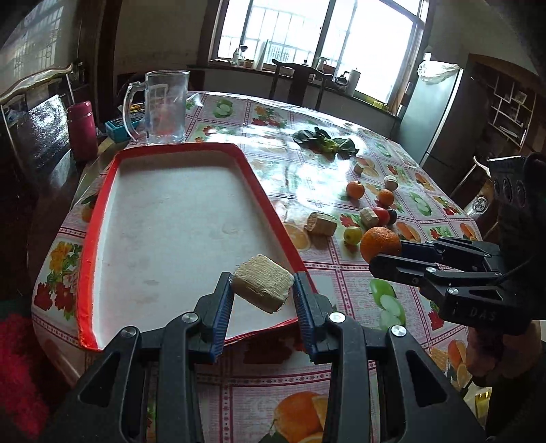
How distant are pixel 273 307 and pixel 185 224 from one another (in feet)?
0.55

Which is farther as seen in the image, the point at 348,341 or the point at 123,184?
the point at 123,184

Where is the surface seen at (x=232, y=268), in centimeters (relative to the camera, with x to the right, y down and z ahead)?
(-3.1, 4.5, 20.8)

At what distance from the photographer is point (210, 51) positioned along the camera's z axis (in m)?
1.21

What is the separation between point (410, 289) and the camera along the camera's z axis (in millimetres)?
232

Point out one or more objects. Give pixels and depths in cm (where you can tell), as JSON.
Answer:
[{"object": "red-rimmed white tray", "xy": [92, 245], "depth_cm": 16.2}, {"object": "glass mug", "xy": [164, 107]}, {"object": "beige ribbed block", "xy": [263, 288], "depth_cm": 10.4}, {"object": "red flask", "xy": [82, 131]}]

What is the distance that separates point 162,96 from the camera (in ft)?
0.91

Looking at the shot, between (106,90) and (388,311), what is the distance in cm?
204.0

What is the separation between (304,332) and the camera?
82mm

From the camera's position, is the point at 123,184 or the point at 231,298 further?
the point at 123,184

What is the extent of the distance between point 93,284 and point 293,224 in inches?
9.69

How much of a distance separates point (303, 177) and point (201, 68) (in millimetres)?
1547

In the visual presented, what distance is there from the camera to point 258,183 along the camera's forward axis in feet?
0.90

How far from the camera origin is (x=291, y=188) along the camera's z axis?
337 millimetres

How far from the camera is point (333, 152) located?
47.7 cm

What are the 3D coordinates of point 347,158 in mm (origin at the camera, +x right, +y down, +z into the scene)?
(212, -163, 481)

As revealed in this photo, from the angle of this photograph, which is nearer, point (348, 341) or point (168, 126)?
point (348, 341)

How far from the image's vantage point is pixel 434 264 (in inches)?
4.24
